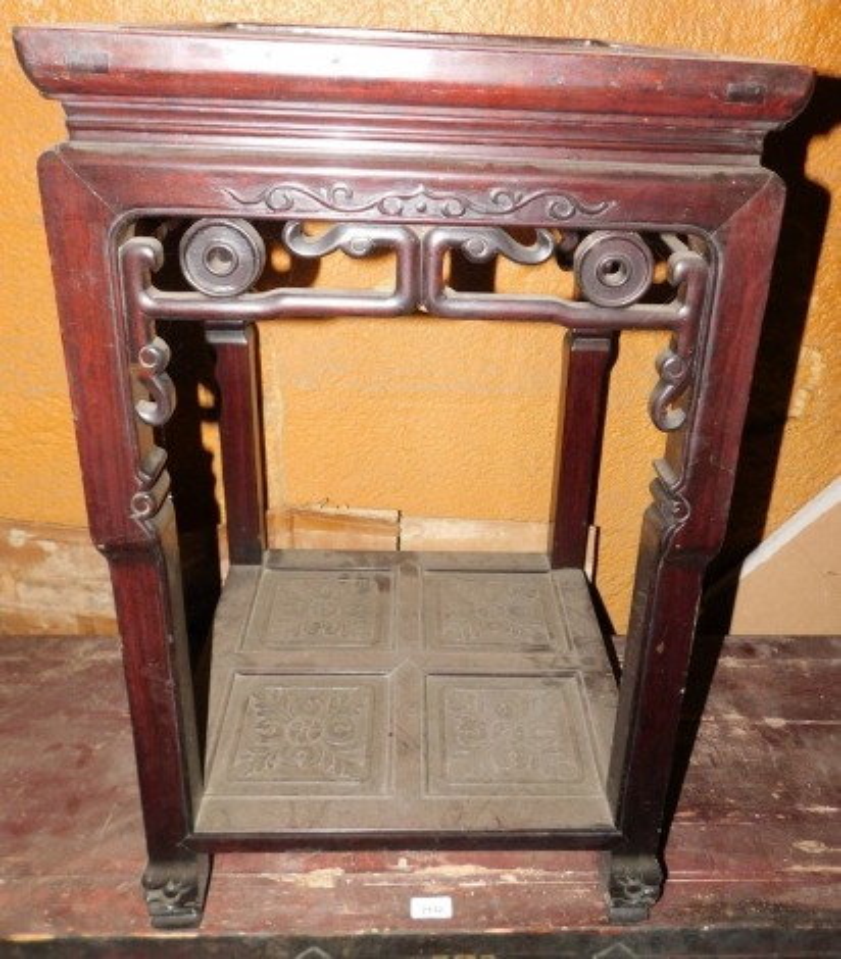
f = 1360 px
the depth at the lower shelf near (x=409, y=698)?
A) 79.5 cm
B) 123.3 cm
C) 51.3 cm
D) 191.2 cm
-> B) 123.3 cm
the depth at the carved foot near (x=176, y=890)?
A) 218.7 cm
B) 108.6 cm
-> B) 108.6 cm
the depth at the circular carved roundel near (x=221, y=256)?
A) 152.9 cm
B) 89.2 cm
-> B) 89.2 cm
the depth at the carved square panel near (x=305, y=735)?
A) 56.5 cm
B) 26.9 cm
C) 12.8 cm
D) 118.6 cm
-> D) 118.6 cm
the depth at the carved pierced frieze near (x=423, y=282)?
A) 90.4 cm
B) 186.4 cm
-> A) 90.4 cm
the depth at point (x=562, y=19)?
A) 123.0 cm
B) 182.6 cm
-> A) 123.0 cm
